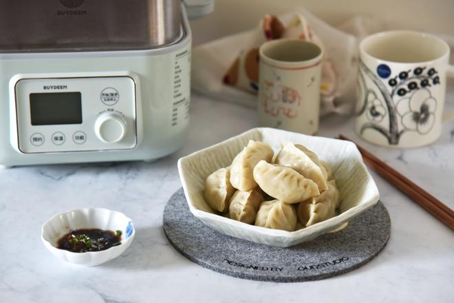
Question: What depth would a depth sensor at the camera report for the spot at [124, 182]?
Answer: The depth is 110 cm.

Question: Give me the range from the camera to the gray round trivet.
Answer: It's roughly 97 cm from the lens.

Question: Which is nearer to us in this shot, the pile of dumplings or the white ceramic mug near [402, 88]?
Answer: The nearer one is the pile of dumplings.

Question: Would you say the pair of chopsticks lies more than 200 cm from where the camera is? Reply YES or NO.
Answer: NO.

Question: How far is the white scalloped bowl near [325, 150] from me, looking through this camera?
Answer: 107 cm, roughly.

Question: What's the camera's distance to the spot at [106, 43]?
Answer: 104 cm or so.

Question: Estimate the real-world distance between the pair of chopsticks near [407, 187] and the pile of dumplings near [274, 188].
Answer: Close to 17 cm.

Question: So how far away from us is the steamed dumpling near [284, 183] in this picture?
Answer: It's roughly 96 cm from the lens.

